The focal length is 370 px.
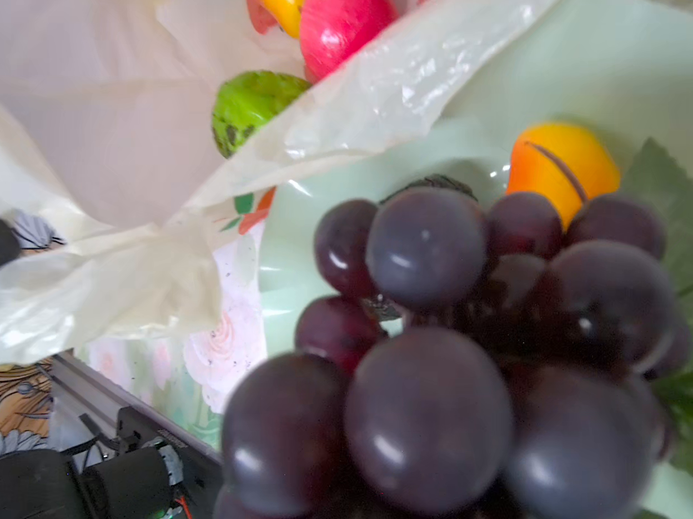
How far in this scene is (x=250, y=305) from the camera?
1.051ft

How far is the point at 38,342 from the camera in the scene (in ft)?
0.493

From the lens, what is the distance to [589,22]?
0.119 m

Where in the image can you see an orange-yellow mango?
[561,165]

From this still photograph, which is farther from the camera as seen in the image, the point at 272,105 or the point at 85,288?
the point at 272,105

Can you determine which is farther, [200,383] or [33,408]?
[33,408]

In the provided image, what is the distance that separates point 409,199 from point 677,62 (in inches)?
4.26

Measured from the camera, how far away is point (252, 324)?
31.7 centimetres

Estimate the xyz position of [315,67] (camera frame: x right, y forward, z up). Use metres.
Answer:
(-0.016, 0.224, 0.101)

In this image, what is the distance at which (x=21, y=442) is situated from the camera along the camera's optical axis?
55.5 centimetres

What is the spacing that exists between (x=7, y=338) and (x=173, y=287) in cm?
5.5

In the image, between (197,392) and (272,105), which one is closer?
(272,105)

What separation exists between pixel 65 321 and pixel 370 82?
0.454ft

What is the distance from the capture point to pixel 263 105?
22.7cm

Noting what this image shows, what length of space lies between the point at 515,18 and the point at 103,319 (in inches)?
7.02

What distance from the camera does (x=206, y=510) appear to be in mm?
326

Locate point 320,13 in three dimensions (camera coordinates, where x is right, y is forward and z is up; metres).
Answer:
(-0.012, 0.208, 0.120)

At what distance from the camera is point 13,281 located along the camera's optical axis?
15.4 centimetres
